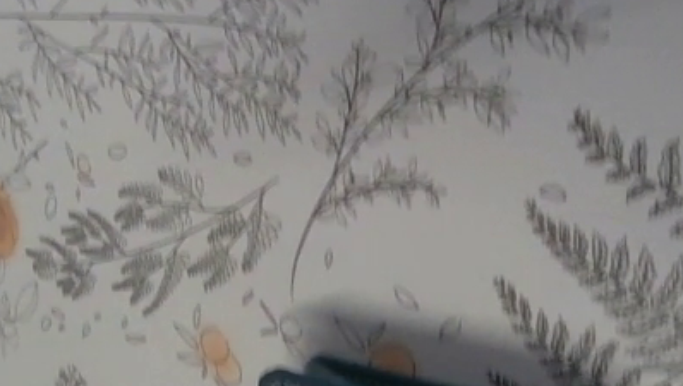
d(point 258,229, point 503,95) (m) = 0.073
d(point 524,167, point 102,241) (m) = 0.135
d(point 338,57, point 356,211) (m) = 0.035
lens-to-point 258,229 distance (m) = 0.187
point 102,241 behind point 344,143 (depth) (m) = 0.055
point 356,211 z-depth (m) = 0.169
